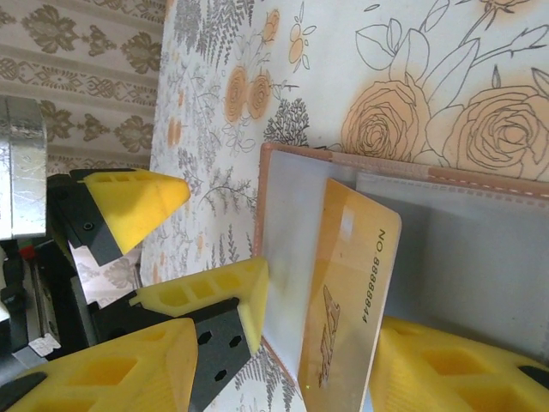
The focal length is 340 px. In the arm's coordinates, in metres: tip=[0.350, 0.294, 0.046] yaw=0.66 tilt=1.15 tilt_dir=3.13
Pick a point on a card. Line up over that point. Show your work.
Card: pixel (347, 283)
Going straight down, the gripper lands at: (336, 325)
Error right in the picture: about 0.006 m
Error up in the picture: about 0.013 m
Picture right, in the arm's axes = (cos(yaw), sin(yaw)) = (cos(0.66), sin(0.66)) = (0.790, 0.613)
Picture up, in the arm's axes = (-sin(yaw), cos(yaw)) = (-0.613, 0.790)
Move = error right * picture right + error up * picture up = 0.006 * (0.790, 0.613) + 0.013 * (-0.613, 0.790) = (-0.003, 0.014) m
New position = tip + move = (0.350, 0.294) + (-0.003, 0.014) = (0.347, 0.308) m
Distance to move = sqrt((-0.003)^2 + 0.014^2) = 0.014 m
Lined up before the move (within 0.02 m)? 0.014 < 0.02, so yes
